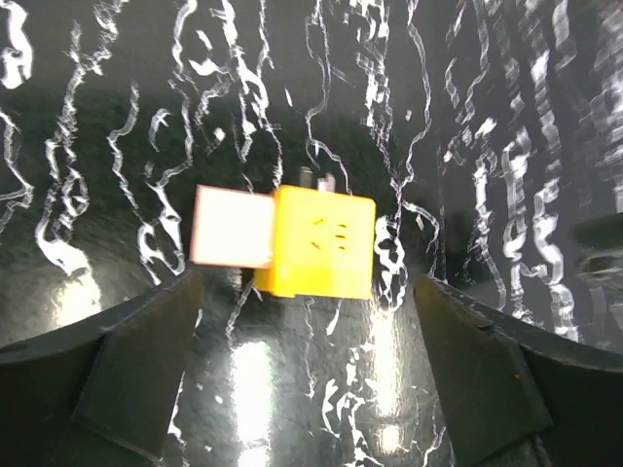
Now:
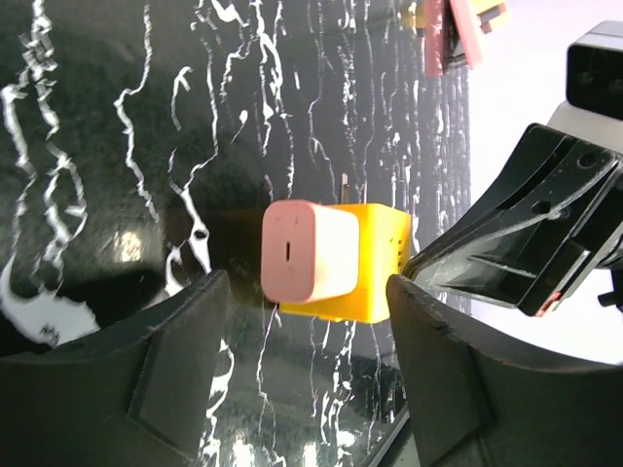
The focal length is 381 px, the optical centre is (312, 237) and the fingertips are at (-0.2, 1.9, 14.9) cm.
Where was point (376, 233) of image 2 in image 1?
[288, 214]
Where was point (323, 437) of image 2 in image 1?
[327, 424]
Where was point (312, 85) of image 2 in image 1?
[311, 100]
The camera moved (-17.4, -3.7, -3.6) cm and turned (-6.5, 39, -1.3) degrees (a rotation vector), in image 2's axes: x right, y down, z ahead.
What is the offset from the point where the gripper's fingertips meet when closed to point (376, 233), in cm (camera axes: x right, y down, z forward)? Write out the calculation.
Same point in image 1: (288, 214)
Lens distortion: small
Without the rotation = (288, 214) rotated by (6.5, -39, 1.3) degrees = (-41, 147)
Parallax in x = -41 − 376 = -417 px
Pixels from centre = -41 − 312 = -353 px
Depth = (focal length × move right − pixels from centre × move ahead) / parallax = (381 × (-17.4) − (-353) × (-3.6)) / (-417) = (-6629.4 − 1270.8) / (-417) = -7900.2 / (-417) = 18.9 cm
Right of the camera = (x − centre x) × depth / focal length = (376 − 312) × 18.9 / 381 = 3.2 cm
Down from the camera = (y − centre y) × depth / focal length = (233 − 237) × 18.9 / 381 = -0.2 cm
Offset = (right, down, depth) − fingertips = (3.2, -0.2, 18.9) − (-0.2, 1.9, 14.9) = (3.4, -2.1, 4.0) cm
Would closing now pinch that exact spot? no
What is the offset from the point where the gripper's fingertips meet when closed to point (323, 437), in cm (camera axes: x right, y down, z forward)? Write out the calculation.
Same point in image 1: (327, 424)
Lens distortion: small
Without the rotation = (327, 424) rotated by (6.5, -39, 1.3) degrees = (30, 406)
Parallax in x = 30 − 323 = -293 px
Pixels from centre = 30 − 312 = -282 px
Depth = (focal length × move right − pixels from centre × move ahead) / parallax = (381 × (-17.4) − (-282) × (-3.6)) / (-293) = (-6629.4 − 1015.2) / (-293) = -7644.6 / (-293) = 26.1 cm
Right of the camera ≈ 0.7 cm
Down from the camera ≈ 13.9 cm
Offset = (right, down, depth) − fingertips = (0.7, 13.9, 26.1) − (-0.2, 1.9, 14.9) = (0.9, 12.0, 11.2) cm
Would closing now pinch that exact spot? no
